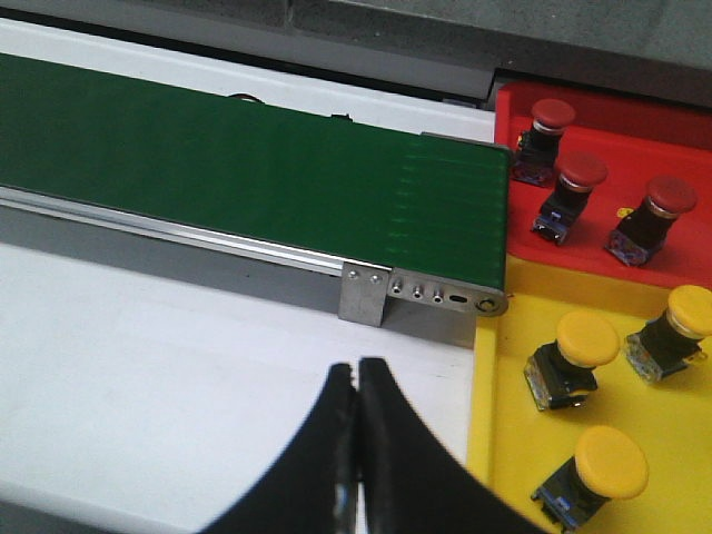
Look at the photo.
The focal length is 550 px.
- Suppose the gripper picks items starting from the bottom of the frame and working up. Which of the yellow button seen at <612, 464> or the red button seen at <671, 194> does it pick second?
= the red button
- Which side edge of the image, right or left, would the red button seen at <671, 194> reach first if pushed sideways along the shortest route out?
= right
